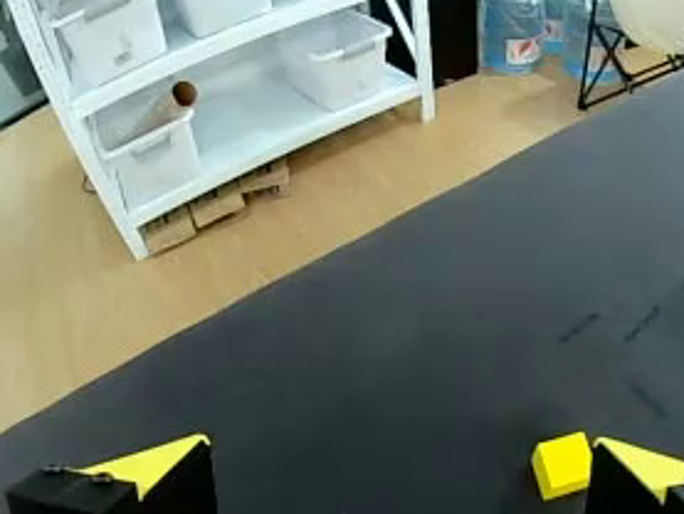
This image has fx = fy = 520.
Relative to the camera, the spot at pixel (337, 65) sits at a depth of 1546 mm.
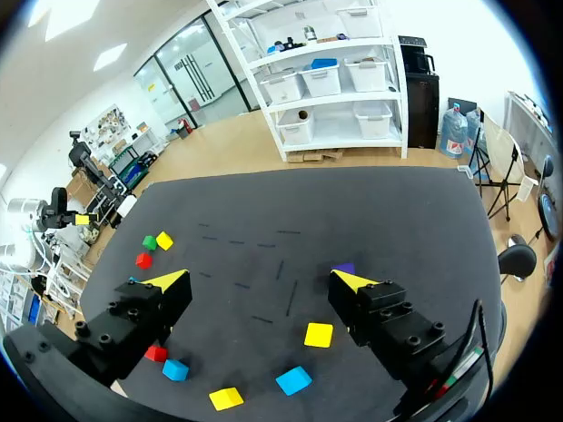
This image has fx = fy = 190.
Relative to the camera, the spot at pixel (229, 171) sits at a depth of 2051 mm.
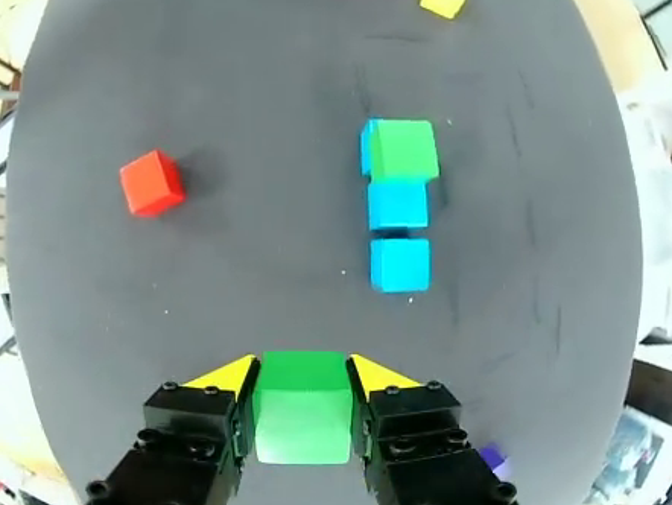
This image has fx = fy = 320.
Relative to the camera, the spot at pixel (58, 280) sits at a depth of 187 mm.
